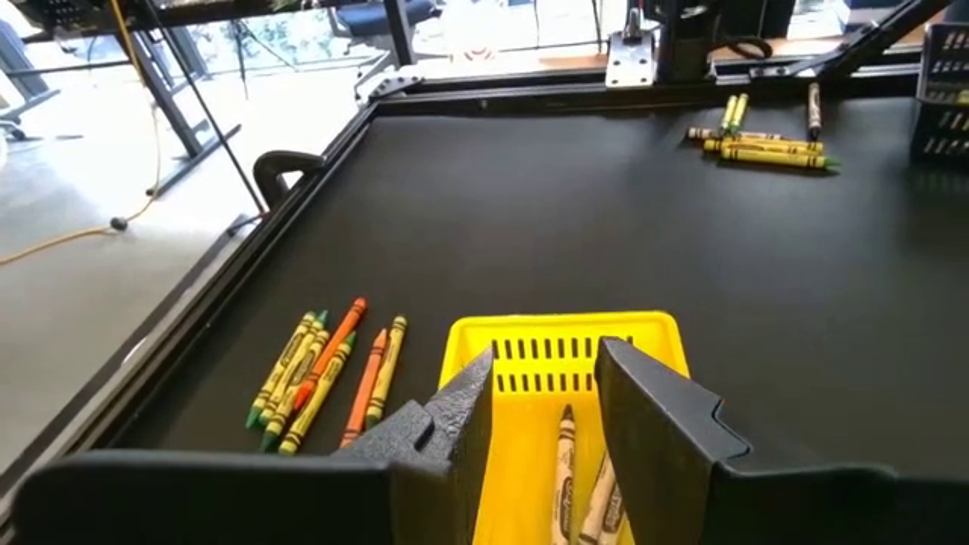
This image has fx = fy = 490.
How much does the wrist need to advance for the fingertips to be even with the yellow crayon at pixel 308,415, in mm?
That'd be 150 mm.
How much does the wrist need to advance for the fingertips to be even with the orange-red crayon at pixel 355,312, in mm?
That'd be 224 mm.
How much does the wrist need to advance for the fingertips to be even with the yellow basket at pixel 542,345, in mm?
That'd be 136 mm.
In this picture, the yellow basket is left of the gripper or right?
Right for the yellow basket.
Exercise: find the lateral displacement from the fingertips to the orange-red crayon at pixel 355,312. (Unit: mm)
Roughly 107 mm to the left.
What's the horizontal offset of the yellow crayon at pixel 308,415 from the tool tip in this view, in mm?
Approximately 119 mm to the left.
